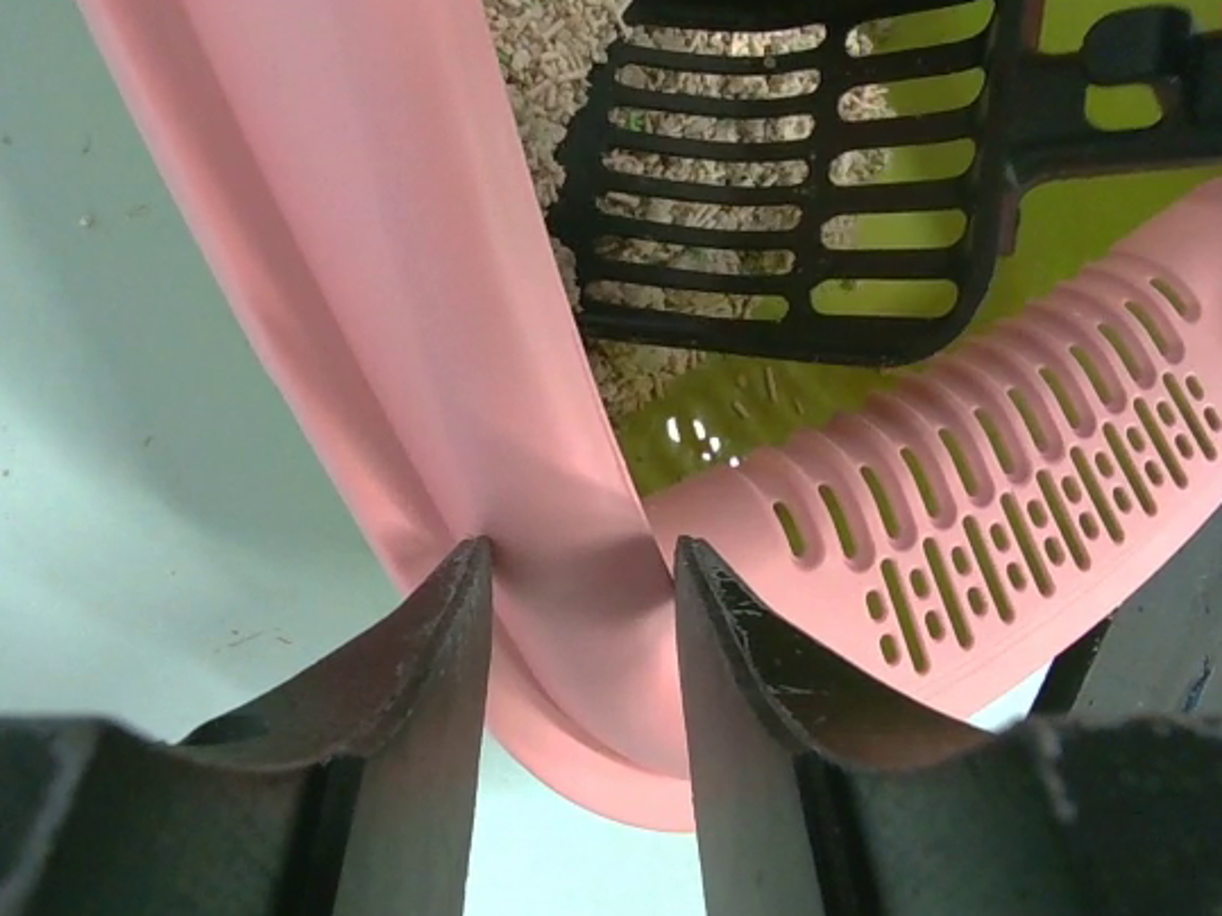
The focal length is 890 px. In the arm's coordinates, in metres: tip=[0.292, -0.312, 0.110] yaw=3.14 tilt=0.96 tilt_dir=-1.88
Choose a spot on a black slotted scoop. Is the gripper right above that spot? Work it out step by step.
Black slotted scoop: at (708, 193)
Going straight down, the gripper lands at: (586, 548)
Gap right in the picture ≈ 0.060 m
Gap up in the picture ≈ 0.083 m
Picture right, in the arm's axes = (cos(yaw), sin(yaw)) = (cos(3.14), sin(3.14)) = (-1.000, 0.002)
Picture up, in the arm's axes = (-sin(yaw), cos(yaw)) = (-0.002, -1.000)
Move = gap right * picture right + gap up * picture up = 0.060 * (-1.000, 0.002) + 0.083 * (-0.002, -1.000) = (-0.060, -0.083) m
Target = tip + move = (0.292, -0.312) + (-0.060, -0.083) = (0.232, -0.395) m
Length of the move = sqrt((-0.060)^2 + (-0.083)^2) = 0.102 m
Lined up (within 0.02 m)? 0.102 >= 0.02, so no
